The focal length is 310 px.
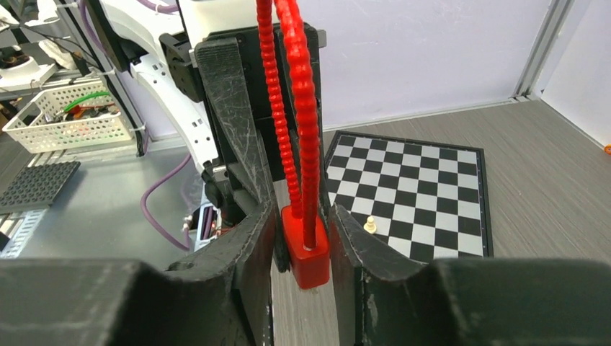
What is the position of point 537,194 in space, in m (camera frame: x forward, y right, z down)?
(0.569, 0.426, 0.039)

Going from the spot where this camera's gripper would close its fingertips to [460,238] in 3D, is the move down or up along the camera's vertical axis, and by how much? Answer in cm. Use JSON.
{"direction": "down", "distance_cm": 8.6}

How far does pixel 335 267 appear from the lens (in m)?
0.12

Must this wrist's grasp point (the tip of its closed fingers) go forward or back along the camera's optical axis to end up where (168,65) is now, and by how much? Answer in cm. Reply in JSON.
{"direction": "forward", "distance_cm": 16.5}

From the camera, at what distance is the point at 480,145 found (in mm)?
679

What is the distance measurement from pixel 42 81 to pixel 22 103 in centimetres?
11.5

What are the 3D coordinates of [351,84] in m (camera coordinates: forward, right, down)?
(0.785, 0.111, -0.225)

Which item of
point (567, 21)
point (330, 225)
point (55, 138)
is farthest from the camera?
point (55, 138)

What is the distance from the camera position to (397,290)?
0.05 m

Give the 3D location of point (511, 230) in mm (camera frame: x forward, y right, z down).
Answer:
(522, 345, 95)

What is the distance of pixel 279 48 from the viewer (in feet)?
0.56

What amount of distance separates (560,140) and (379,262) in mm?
801

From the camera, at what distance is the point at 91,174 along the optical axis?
0.73m

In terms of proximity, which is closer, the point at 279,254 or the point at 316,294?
the point at 279,254

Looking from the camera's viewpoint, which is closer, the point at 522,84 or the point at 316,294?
the point at 316,294

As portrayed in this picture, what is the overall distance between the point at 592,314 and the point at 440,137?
0.74 metres

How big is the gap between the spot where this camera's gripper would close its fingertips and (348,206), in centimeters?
42.5

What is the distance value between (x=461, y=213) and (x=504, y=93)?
20.52 inches

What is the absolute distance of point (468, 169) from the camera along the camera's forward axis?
0.60 metres

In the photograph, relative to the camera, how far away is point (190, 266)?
0.07 m

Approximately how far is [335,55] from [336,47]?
20 millimetres

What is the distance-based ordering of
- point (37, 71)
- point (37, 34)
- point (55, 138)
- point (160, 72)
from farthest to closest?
point (37, 71), point (55, 138), point (37, 34), point (160, 72)

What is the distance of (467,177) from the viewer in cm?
58.9

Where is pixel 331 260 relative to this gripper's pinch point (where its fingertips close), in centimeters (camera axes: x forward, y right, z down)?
(-2.0, 1.3, 1.9)

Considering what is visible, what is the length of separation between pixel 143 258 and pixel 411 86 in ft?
2.37

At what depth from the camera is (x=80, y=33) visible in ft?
1.95
